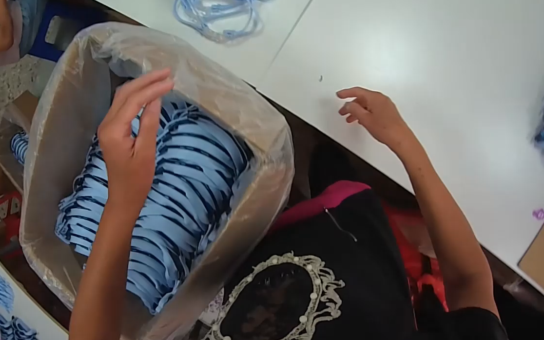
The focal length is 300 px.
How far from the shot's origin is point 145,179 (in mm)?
309

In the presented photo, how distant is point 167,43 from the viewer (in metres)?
0.420

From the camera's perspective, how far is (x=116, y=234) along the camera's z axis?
317 mm

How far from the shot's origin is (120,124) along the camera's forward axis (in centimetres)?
27.5

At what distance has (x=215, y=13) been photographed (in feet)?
1.999

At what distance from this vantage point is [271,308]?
329 millimetres

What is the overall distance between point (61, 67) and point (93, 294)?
1.181 ft

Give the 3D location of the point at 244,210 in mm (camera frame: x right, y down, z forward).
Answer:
(-38, 56, 415)

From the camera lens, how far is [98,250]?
31.9cm

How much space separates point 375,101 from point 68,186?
68.2 centimetres

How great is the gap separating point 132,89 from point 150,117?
0.036 m

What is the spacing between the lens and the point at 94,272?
315 mm

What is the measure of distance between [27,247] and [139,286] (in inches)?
11.71

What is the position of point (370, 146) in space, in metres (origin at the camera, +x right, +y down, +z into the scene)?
(0.218, -0.050, 0.638)

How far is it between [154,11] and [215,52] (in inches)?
7.95

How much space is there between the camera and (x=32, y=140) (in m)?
0.435

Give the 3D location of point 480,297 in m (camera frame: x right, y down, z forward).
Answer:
(0.264, 0.167, 0.289)
